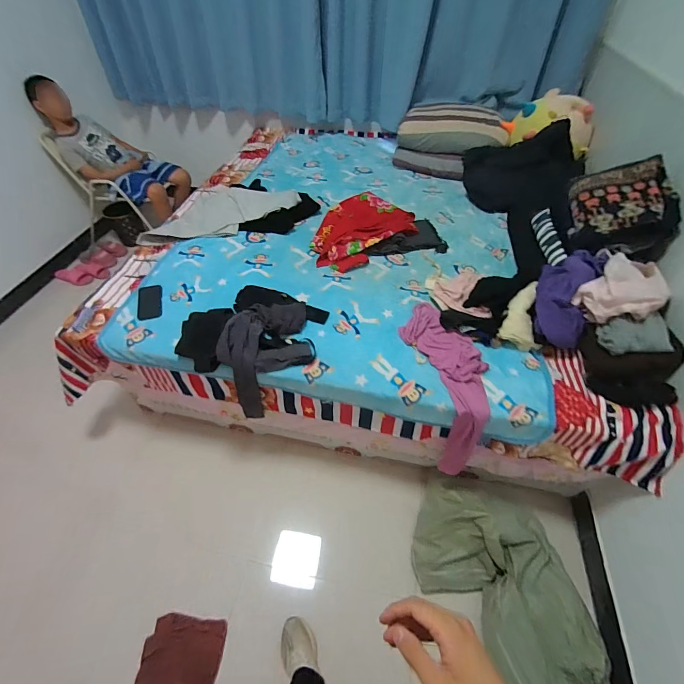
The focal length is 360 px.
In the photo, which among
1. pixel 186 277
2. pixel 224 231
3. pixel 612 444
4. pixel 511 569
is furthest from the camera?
pixel 224 231

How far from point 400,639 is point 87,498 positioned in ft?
6.865

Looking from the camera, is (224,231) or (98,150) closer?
(224,231)

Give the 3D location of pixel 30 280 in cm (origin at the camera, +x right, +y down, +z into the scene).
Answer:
(-192.8, -37.9, 222.3)

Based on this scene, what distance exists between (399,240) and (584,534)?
1.308m

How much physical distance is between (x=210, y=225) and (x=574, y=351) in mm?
1521

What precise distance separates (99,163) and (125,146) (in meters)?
0.197

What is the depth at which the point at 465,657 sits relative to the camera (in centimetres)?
32.0

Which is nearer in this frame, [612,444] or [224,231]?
[612,444]

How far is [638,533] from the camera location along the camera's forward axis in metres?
1.061

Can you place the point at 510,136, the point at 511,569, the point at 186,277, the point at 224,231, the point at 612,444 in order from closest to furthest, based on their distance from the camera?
the point at 612,444, the point at 511,569, the point at 186,277, the point at 224,231, the point at 510,136

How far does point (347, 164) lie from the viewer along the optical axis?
204.7 cm

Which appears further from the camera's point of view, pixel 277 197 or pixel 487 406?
pixel 277 197

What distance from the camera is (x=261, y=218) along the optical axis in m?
1.611

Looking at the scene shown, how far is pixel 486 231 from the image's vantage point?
1608 mm

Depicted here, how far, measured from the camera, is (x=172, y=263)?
147.1 centimetres

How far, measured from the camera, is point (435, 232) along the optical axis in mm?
1610

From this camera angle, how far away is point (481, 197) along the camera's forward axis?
180.0 cm

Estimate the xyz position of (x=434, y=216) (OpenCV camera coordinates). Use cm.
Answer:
(43.9, -59.6, 170.8)

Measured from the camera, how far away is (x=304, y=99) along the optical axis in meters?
2.217

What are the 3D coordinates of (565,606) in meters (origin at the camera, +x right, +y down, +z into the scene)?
(0.717, 0.848, 1.149)

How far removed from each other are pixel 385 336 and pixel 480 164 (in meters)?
1.267

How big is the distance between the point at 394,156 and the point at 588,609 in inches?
85.40
